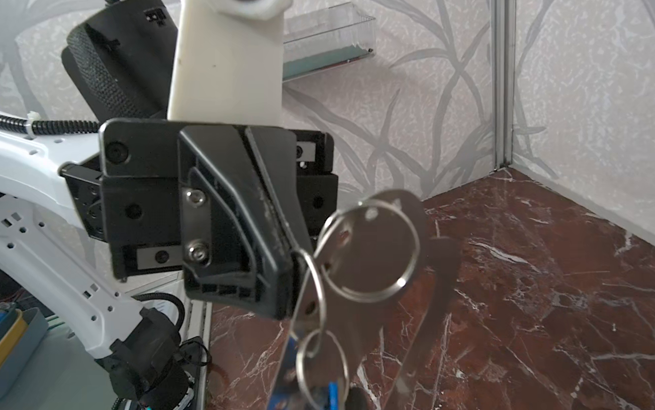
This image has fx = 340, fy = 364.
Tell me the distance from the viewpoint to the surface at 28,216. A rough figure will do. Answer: Roughly 37 cm.
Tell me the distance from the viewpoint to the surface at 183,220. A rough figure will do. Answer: Roughly 14 cm.
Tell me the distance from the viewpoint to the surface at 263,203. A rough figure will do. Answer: Roughly 10 cm.
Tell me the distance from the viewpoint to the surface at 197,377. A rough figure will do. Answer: Roughly 53 cm.
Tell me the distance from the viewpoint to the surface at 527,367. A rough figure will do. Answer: Roughly 41 cm.
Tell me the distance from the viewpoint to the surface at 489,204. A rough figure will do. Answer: Roughly 69 cm.
